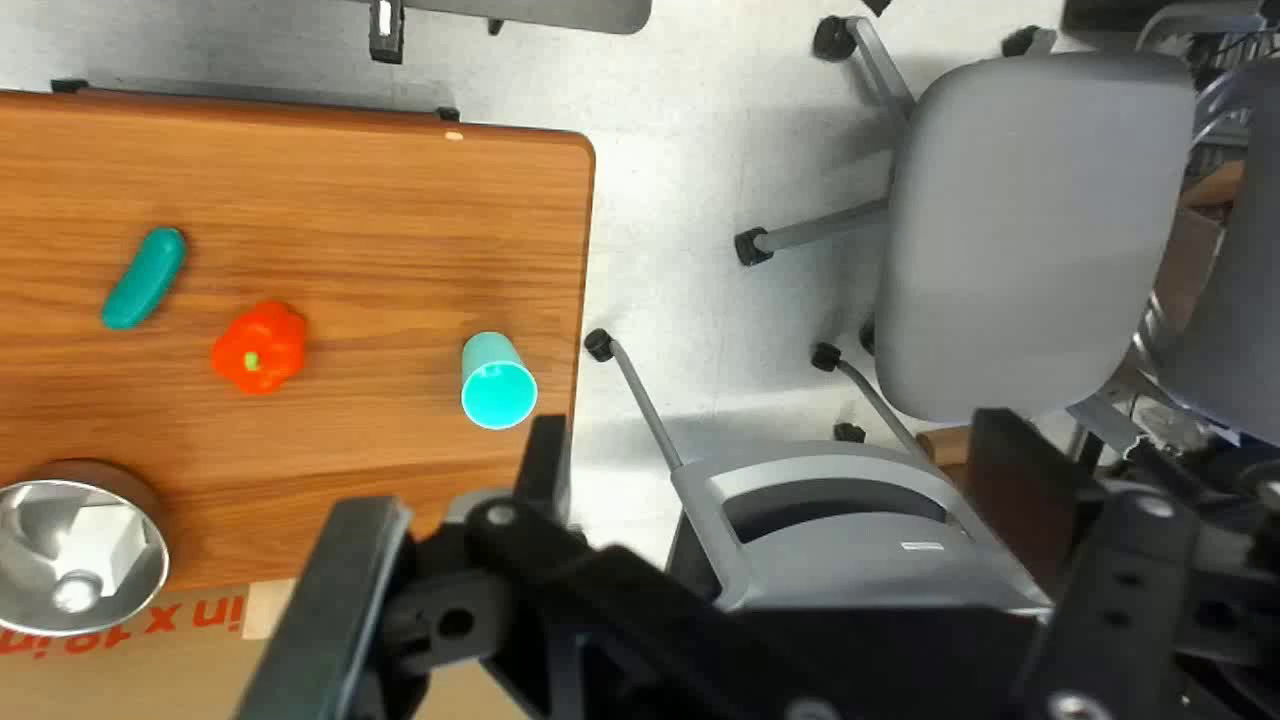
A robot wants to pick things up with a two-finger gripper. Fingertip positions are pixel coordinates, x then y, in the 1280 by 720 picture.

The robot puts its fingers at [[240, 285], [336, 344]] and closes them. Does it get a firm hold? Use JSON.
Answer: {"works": false, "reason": "slips"}

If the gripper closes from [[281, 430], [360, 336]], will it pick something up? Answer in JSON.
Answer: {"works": false, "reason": "misses"}

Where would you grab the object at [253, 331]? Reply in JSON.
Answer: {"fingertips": [[201, 318], [315, 376]]}

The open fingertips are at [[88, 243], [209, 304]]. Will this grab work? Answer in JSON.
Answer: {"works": true}

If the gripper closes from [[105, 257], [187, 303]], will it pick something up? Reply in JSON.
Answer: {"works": true}

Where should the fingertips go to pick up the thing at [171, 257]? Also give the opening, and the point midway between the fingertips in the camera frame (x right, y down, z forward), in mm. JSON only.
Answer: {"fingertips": [[113, 255], [187, 295]], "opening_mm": 43, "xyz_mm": [-296, -52, 444]}

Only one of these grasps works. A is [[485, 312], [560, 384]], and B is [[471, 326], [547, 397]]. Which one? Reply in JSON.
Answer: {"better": "B", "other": "slips"}

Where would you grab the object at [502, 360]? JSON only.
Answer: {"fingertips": [[443, 391], [545, 366]]}

